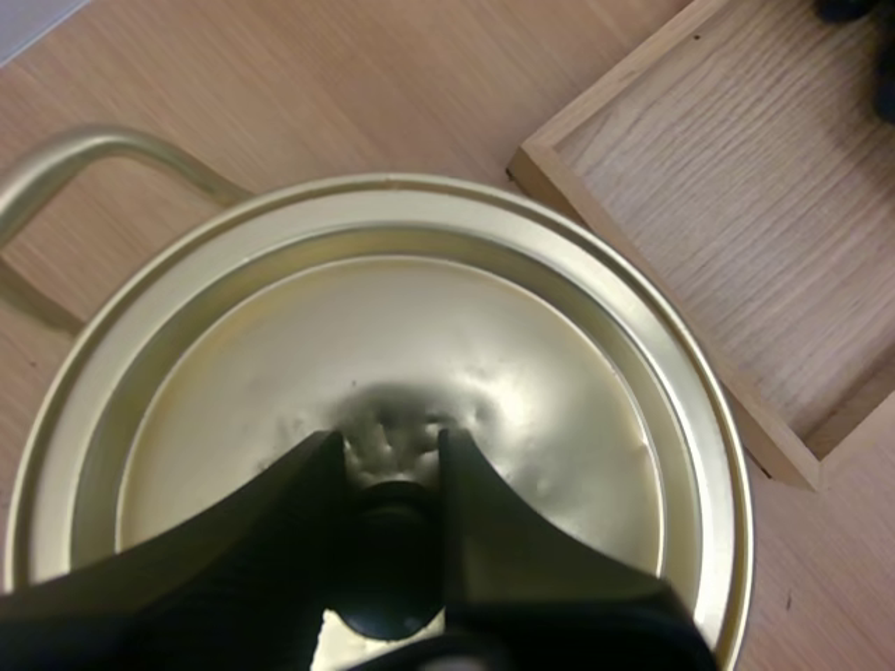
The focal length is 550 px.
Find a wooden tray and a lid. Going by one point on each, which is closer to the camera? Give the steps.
Wooden tray: pixel (729, 157), depth ≈ 20.7 cm
Lid: pixel (381, 308), depth ≈ 14.0 cm
Depths: 14.0 < 20.7
Answer: lid
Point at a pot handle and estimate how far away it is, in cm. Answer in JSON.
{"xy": [38, 175], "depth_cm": 10.7}
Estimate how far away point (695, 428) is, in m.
0.135
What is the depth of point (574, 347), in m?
0.142
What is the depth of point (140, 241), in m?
0.196
